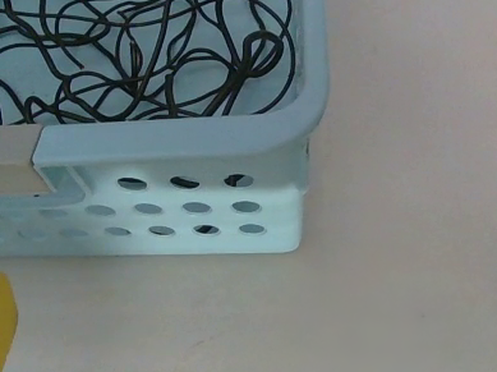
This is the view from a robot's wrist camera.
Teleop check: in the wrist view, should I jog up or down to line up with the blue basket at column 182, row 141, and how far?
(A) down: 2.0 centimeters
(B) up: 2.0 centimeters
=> B
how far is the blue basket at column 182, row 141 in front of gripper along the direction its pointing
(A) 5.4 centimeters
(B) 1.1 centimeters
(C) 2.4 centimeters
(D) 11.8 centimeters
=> C
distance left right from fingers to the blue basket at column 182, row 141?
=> Left: 1.7 centimeters.
